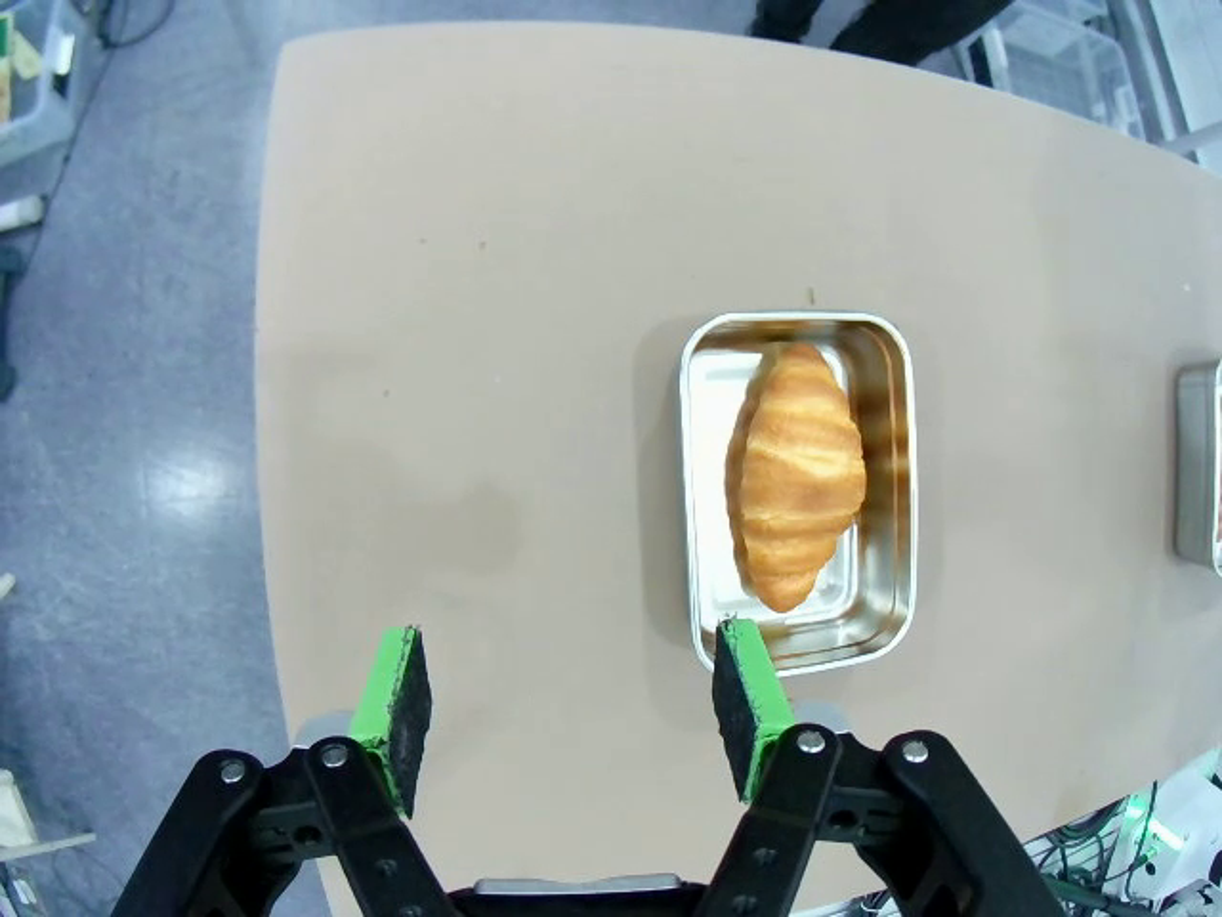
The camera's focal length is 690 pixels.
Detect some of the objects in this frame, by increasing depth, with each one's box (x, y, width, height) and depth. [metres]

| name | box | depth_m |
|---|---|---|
| croissant | [726, 344, 141, 267] | 0.346 |
| silver metal tray | [680, 311, 236, 365] | 0.394 |
| silver metal tray | [1174, 363, 48, 212] | 0.415 |
| clear plastic bin | [959, 0, 185, 139] | 1.350 |

